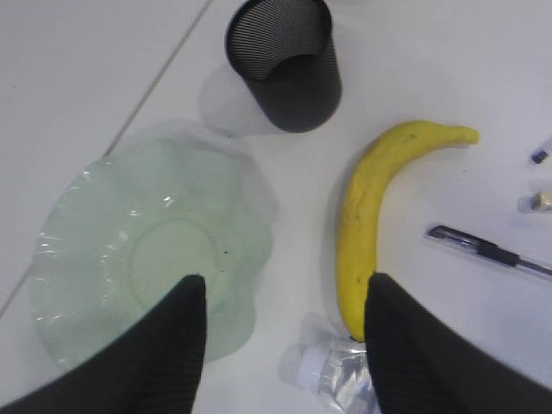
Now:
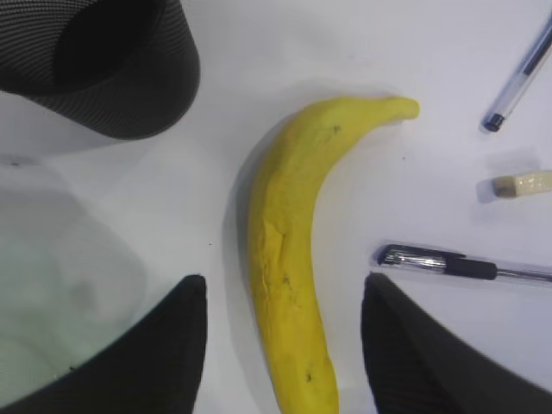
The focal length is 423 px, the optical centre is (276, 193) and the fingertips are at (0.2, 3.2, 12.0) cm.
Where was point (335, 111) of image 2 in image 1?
[415, 127]
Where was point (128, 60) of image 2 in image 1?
[303, 71]
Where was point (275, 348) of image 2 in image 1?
[342, 256]
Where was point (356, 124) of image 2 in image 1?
[428, 137]
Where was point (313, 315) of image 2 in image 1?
[371, 243]
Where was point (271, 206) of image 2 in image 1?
[359, 173]
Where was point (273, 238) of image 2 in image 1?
[356, 192]
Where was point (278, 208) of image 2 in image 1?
[363, 175]
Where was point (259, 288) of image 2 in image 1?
[341, 221]
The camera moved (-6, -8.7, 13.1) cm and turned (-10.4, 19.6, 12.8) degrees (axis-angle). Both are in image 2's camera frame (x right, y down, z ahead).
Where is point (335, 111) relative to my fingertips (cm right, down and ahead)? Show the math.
Match in image 1: (415, 127)
Lens distortion: small
Without the rotation = (415, 127) rotated by (10.4, -19.6, -12.8) degrees = (243, 36)
Shift in x = 243 − 335 = -92 px
Pixels from centre = 243 − 276 = -33 px
Depth = (focal length × move right − pixels from centre × move ahead) / shift = (423 × (-6) − (-33) × 13.1) / (-92) = (-2538 − (-432.3)) / (-92) = -2105.7 / (-92) = 22.9 cm
Right of the camera = (x − centre x) × depth / focal length = (335 − 276) × 22.9 / 423 = 3.2 cm
Down from the camera = (y − centre y) × depth / focal length = (111 − 193) × 22.9 / 423 = -4.4 cm
Offset = (right, down, depth) − fingertips = (3.2, -4.4, 22.9) − (0.2, 3.2, 12.0) = (3.0, -7.6, 10.9) cm
Between the fingers? no
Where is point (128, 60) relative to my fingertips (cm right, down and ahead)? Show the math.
Match in image 1: (303, 71)
Lens distortion: small
Without the rotation = (303, 71) rotated by (10.4, -19.6, -12.8) degrees = (111, -13)
Shift in y = -13 − 60 = -73 px
Pixels from centre = -13 − 193 = -206 px
Depth = (focal length × move down − pixels from centre × move ahead) / shift = (423 × (-8.7) − (-206) × 13.1) / (-73) = (-3680.1 − (-2698.6)) / (-73) = -981.5 / (-73) = 13.4 cm
Right of the camera = (x − centre x) × depth / focal length = (128 − 276) × 13.4 / 423 = -4.7 cm
Down from the camera = (y − centre y) × depth / focal length = (60 − 193) × 13.4 / 423 = -4.2 cm
Offset = (right, down, depth) − fingertips = (-4.7, -4.2, 13.4) − (0.2, 3.2, 12.0) = (-4.9, -7.4, 1.4) cm
Between the fingers? no
